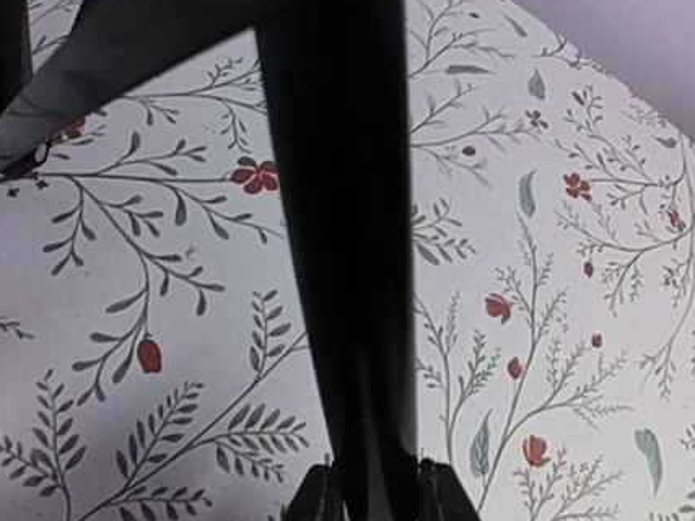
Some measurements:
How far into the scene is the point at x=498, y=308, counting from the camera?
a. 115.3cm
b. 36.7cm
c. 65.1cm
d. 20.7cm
d
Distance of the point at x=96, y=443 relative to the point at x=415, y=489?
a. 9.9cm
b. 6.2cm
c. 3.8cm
a
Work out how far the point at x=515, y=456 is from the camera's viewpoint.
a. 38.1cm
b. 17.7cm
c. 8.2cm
b
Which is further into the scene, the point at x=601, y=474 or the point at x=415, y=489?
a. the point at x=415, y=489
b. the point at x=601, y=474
b
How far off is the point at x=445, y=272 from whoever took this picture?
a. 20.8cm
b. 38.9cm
a
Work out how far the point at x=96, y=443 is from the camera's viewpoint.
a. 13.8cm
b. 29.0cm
a
